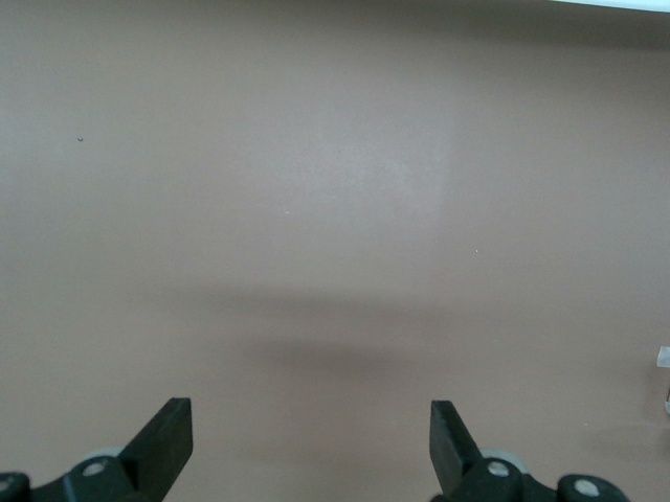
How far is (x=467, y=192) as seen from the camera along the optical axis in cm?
57.1

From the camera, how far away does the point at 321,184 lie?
0.574 m

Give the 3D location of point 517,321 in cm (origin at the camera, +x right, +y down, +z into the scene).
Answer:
(25.9, 9.6, 58.4)

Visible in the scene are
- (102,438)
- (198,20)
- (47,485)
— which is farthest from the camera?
(102,438)

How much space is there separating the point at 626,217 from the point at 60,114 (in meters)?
0.818

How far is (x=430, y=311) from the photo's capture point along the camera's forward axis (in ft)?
1.920

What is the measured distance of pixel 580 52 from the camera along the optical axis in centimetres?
55.3

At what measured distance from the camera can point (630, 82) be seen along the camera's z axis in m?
0.555

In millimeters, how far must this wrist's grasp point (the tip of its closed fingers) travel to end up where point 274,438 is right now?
496

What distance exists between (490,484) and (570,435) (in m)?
0.622

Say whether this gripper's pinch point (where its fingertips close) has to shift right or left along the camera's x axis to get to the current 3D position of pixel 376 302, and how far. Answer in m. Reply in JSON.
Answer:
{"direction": "right", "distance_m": 0.065}

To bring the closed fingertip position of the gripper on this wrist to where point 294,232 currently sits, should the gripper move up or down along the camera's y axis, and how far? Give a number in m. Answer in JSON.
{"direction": "up", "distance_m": 0.095}

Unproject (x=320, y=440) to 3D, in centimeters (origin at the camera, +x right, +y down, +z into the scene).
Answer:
(-2.6, 27.7, 60.3)

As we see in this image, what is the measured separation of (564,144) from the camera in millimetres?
563

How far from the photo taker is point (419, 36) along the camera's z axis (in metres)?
0.555

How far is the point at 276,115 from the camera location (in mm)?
568

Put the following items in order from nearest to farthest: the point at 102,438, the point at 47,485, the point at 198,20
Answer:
the point at 47,485, the point at 198,20, the point at 102,438

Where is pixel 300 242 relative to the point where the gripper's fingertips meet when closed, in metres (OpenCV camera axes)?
(-0.043, -0.081, 0.417)

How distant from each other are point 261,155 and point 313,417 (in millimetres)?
391

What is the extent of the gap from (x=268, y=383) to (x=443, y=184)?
15.10 inches

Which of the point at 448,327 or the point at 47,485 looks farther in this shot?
the point at 448,327

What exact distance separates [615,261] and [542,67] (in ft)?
0.961

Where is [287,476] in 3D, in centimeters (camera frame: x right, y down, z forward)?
(-7.7, 33.4, 60.9)

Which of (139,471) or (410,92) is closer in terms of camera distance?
(139,471)

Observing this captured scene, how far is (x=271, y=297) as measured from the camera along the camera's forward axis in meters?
0.588

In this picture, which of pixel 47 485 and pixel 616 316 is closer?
pixel 47 485

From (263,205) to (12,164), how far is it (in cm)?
36.9
